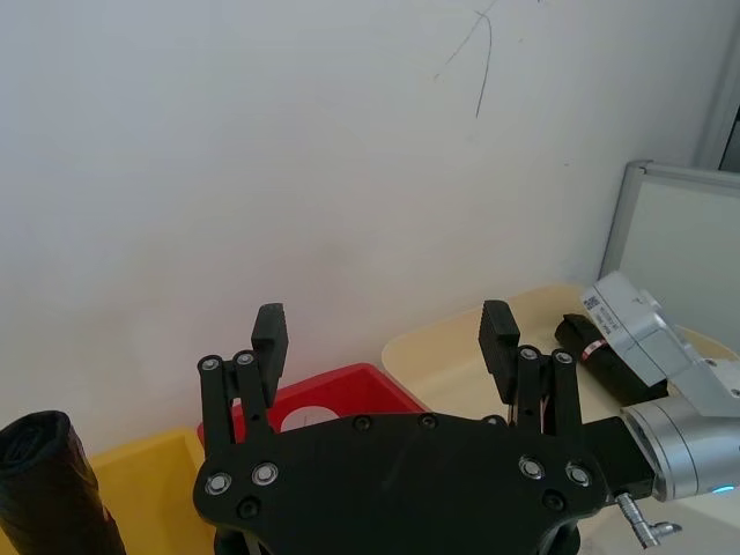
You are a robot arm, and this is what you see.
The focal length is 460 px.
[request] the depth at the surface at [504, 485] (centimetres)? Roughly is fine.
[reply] Close to 10 centimetres.
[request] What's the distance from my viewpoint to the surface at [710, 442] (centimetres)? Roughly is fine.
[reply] The camera is 25 centimetres from the surface at [710, 442].
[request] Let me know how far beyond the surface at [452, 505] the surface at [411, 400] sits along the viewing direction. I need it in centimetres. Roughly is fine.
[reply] Estimated 35 centimetres.
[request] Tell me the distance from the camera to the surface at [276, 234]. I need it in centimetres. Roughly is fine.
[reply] Roughly 45 centimetres.
